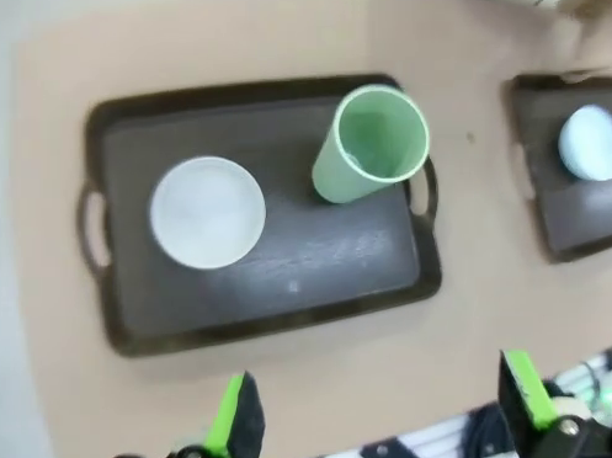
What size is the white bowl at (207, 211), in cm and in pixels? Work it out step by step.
Actual span: about 12.4 cm
Edge pixels: (207, 156), (207, 269)
Span in pixels = 269 - 156 = 113 px
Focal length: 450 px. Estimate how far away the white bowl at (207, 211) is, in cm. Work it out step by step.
Distance = focal length * actual span / span in pixels = 450 * 12.4 / 113 = 49.4 cm
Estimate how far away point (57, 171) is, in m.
0.43
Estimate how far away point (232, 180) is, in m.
0.48
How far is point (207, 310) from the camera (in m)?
0.47
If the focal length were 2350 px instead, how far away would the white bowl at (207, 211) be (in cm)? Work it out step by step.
Distance = focal length * actual span / span in pixels = 2350 * 12.4 / 113 = 257.9 cm
